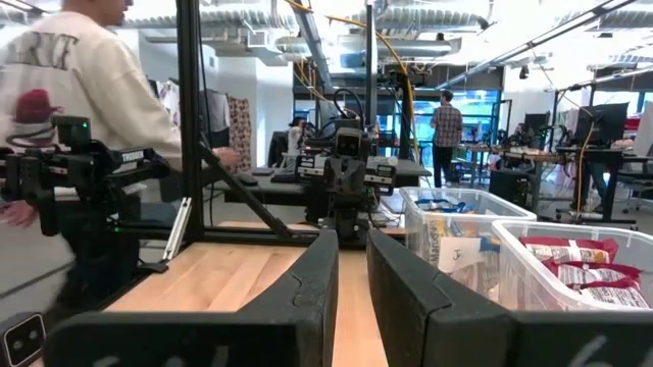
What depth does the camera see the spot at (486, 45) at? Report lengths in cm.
491.8 centimeters
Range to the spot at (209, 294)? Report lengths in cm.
54.9 centimeters
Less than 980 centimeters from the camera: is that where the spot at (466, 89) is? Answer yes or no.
Yes
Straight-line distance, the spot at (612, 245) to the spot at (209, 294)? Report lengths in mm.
594 millimeters
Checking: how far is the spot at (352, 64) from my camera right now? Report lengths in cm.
524.4 centimeters
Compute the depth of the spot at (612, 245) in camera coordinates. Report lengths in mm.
437 millimeters
